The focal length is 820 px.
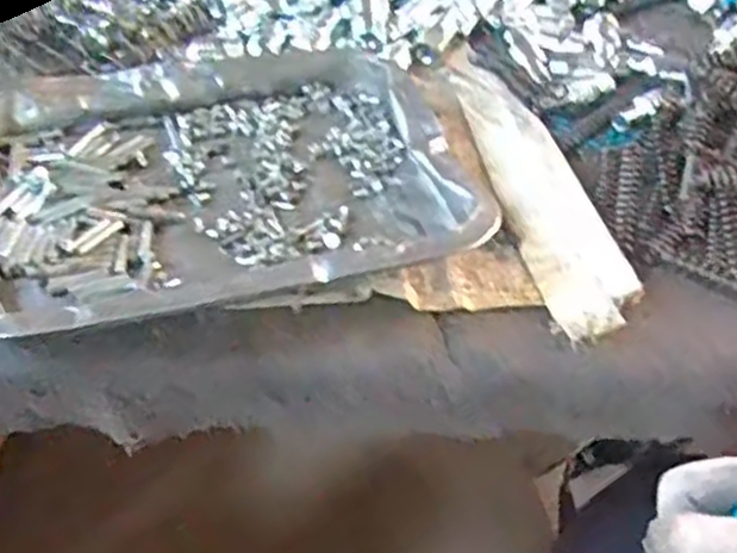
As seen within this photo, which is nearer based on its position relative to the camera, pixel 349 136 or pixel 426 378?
pixel 426 378

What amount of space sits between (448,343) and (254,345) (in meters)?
0.090

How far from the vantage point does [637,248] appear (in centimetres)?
43.7

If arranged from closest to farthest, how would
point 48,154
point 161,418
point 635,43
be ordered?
point 161,418
point 48,154
point 635,43

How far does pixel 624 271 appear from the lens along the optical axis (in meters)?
0.406

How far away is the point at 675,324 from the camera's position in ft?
1.314

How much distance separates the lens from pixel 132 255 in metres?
0.392

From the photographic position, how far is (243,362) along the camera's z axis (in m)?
0.363

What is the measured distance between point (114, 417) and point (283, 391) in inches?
3.06

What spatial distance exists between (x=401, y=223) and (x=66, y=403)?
183 mm

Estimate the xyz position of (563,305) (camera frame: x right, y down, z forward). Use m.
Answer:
(0.093, 0.014, 0.400)

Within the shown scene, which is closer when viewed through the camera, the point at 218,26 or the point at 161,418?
the point at 161,418

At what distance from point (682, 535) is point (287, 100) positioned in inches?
12.61

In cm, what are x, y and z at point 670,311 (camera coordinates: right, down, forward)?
(14.6, 1.7, 40.6)

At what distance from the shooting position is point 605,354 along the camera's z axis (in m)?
0.383

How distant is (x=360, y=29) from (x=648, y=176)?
204 mm

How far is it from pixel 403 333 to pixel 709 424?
0.493 ft

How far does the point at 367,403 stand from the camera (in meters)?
0.374

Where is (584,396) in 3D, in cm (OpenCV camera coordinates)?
(10.0, 5.5, 38.8)

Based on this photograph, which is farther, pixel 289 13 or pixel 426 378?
pixel 289 13

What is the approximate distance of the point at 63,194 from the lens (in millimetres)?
405

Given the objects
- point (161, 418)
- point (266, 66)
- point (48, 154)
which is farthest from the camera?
point (266, 66)

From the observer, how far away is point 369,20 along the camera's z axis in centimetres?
53.8
